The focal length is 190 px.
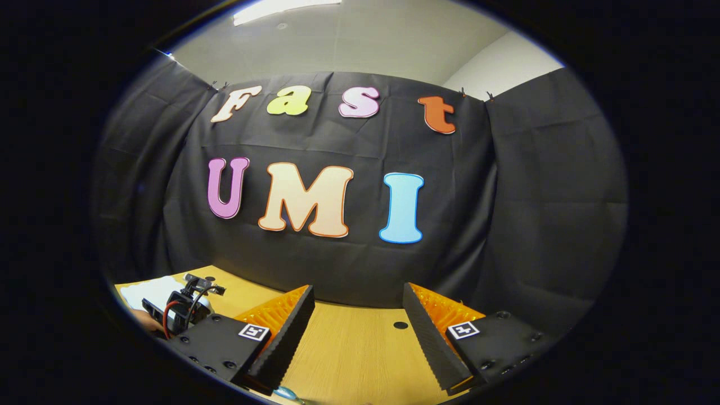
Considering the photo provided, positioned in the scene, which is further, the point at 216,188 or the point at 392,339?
the point at 216,188

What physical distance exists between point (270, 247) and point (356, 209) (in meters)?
0.41

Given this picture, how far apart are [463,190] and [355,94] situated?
2.497 ft

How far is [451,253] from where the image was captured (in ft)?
2.27

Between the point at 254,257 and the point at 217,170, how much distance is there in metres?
0.52

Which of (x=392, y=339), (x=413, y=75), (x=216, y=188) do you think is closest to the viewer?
(x=392, y=339)

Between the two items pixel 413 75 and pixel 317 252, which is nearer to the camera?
pixel 317 252

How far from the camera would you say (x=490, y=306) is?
55.2cm

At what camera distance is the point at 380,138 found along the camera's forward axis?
0.75 meters

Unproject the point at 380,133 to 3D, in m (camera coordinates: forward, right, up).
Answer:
(0.751, 0.091, 0.376)

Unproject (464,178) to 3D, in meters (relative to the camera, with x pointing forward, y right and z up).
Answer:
(0.697, 0.463, 0.143)

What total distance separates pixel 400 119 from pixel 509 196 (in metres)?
0.65

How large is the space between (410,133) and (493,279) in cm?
86.2

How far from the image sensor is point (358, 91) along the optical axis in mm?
782

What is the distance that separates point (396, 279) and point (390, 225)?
262 mm

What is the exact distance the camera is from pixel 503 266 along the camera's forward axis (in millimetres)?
552

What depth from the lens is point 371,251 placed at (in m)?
0.70

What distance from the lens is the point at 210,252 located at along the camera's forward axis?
0.67m

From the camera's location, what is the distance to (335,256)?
0.69 meters

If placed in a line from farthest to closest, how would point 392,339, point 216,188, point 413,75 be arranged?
point 413,75 → point 216,188 → point 392,339

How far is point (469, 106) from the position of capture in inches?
29.92

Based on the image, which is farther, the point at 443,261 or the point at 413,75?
the point at 413,75

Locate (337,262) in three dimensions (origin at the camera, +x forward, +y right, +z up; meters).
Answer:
(0.693, -0.093, -0.253)
